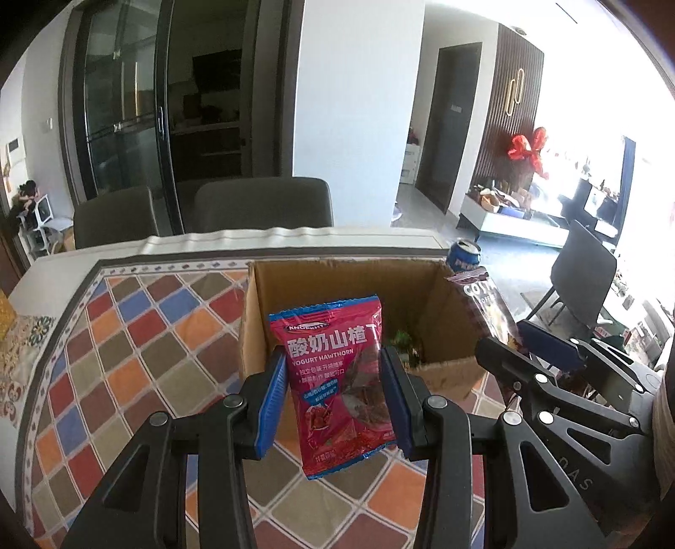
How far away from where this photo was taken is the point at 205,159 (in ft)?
8.629

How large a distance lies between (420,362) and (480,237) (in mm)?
2427

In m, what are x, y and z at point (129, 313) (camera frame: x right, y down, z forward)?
(-0.377, 0.049, 0.365)

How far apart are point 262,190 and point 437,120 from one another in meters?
3.189

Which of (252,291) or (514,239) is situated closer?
(252,291)

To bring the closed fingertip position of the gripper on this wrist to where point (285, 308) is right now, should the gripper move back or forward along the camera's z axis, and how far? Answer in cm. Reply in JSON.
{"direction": "forward", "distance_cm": 17.8}

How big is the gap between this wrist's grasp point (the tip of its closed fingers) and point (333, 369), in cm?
2.1

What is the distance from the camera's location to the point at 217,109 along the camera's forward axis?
7.917 ft

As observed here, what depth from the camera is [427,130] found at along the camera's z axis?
2.756 m

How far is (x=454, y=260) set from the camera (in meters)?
0.427

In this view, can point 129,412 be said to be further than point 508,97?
No

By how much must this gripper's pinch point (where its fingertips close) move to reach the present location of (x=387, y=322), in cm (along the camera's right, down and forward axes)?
(7.2, 1.3, 22.0)

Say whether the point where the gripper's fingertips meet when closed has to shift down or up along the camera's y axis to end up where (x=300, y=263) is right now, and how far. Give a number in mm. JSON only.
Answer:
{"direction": "up", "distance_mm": 60}

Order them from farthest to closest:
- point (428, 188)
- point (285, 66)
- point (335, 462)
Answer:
point (428, 188)
point (285, 66)
point (335, 462)

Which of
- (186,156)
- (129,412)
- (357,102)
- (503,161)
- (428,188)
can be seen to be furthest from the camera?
(428,188)

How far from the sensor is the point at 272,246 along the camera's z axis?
1.829ft

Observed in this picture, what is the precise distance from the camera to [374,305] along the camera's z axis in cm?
12.4

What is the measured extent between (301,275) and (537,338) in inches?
9.05

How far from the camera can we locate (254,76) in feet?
3.258

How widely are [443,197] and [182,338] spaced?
3.167 m

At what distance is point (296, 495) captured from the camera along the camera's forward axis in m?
0.210

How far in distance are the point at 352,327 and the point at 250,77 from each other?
153.9 centimetres

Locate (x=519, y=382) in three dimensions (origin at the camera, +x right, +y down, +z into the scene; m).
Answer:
(0.089, 0.046, 0.096)

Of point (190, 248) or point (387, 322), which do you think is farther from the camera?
point (190, 248)

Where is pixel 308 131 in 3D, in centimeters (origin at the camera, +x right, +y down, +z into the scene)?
(-12.8, -74.8, 108.6)

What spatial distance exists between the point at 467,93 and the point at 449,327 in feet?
10.436

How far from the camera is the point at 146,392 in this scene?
268 millimetres
